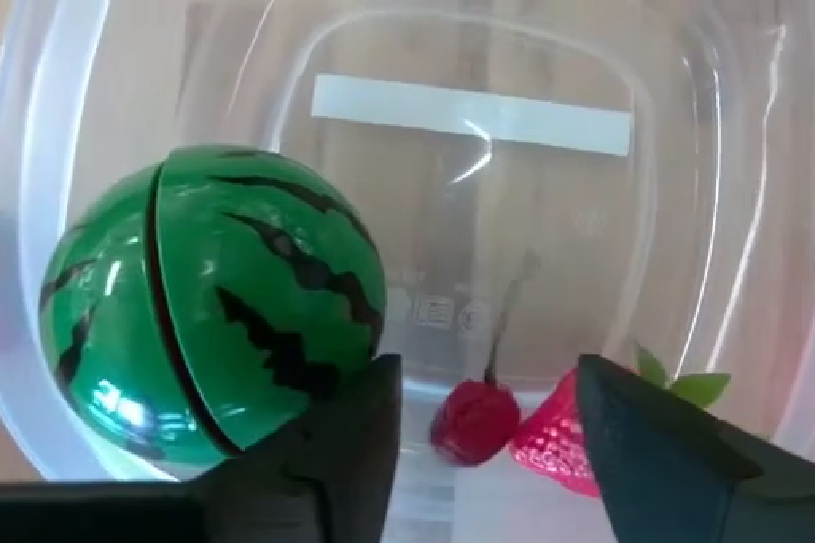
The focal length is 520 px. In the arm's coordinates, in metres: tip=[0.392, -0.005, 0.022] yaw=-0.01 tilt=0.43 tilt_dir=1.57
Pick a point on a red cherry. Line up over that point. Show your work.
Red cherry: pixel (473, 417)
Going straight down, the gripper lands at: (491, 370)
Gap right in the image: about -0.005 m
Gap up in the image: about -0.010 m
Image right, in the arm's axes = (cos(yaw), sin(yaw)) = (cos(-0.01), sin(-0.01)) = (1.000, -0.010)
Image up, in the arm's axes = (-sin(yaw), cos(yaw)) = (0.010, 1.000)
Move = gap right * image right + gap up * image up = -0.005 * (1.000, -0.010) + (-0.010) * (0.010, 1.000) = (-0.005, -0.010) m
Goal = tip + move = (0.392, -0.005) + (-0.005, -0.010) = (0.387, -0.015) m
Length of the move = sqrt((-0.005)^2 + (-0.010)^2) = 0.011 m
Lined up before the move (within 0.02 m)? 0.011 < 0.02, so yes
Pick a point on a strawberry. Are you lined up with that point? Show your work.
Strawberry: pixel (553, 449)
Going straight down, the gripper lands at: (491, 370)
Gap right in the image: about 0.013 m
Gap up in the image: about -0.017 m
Image right, in the arm's axes = (cos(yaw), sin(yaw)) = (cos(-0.01), sin(-0.01)) = (1.000, -0.010)
Image up, in the arm's axes = (-sin(yaw), cos(yaw)) = (0.010, 1.000)
Move = gap right * image right + gap up * image up = 0.013 * (1.000, -0.010) + (-0.017) * (0.010, 1.000) = (0.013, -0.017) m
Goal = tip + move = (0.392, -0.005) + (0.013, -0.017) = (0.405, -0.022) m
Length of the move = sqrt(0.013^2 + (-0.017)^2) = 0.021 m
Lined up (within 0.02 m)? 0.021 >= 0.02, so no
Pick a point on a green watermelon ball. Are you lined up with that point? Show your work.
Green watermelon ball: pixel (212, 303)
Going straight down, the gripper lands at: (491, 370)
Gap right in the image: about -0.046 m
Gap up in the image: about 0.015 m
Image right, in the arm's axes = (cos(yaw), sin(yaw)) = (cos(-0.01), sin(-0.01)) = (1.000, -0.010)
Image up, in the arm's axes = (-sin(yaw), cos(yaw)) = (0.010, 1.000)
Move = gap right * image right + gap up * image up = -0.046 * (1.000, -0.010) + 0.015 * (0.010, 1.000) = (-0.046, 0.015) m
Goal = tip + move = (0.392, -0.005) + (-0.046, 0.015) = (0.346, 0.010) m
Length of the move = sqrt((-0.046)^2 + 0.015^2) = 0.048 m
Lined up (within 0.02 m)? 0.048 >= 0.02, so no
